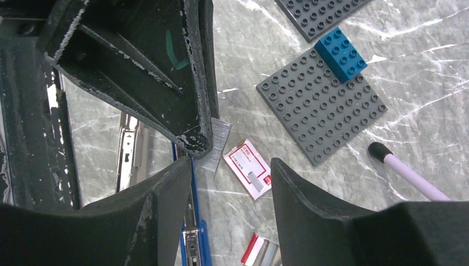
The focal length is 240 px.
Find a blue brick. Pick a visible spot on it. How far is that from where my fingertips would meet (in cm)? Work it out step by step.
Where the fingertips would meet: at (229, 162), depth ~ 14.9 cm
Blue brick: at (336, 50), depth ~ 30.3 cm
Ahead = object depth - fingertip depth = 30.3 - 14.9 = 15.4 cm
Right of the fingertips ~ 13.0 cm
Down from the fingertips ~ -12.2 cm
Total distance = sqrt(ahead**2 + right**2 + down**2) = sqrt(15.4**2 + 13.0**2 + (-12.2)**2) = 23.6 cm
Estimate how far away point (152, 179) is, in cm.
10.2
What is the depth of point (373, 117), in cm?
31.3
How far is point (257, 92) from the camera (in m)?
0.318
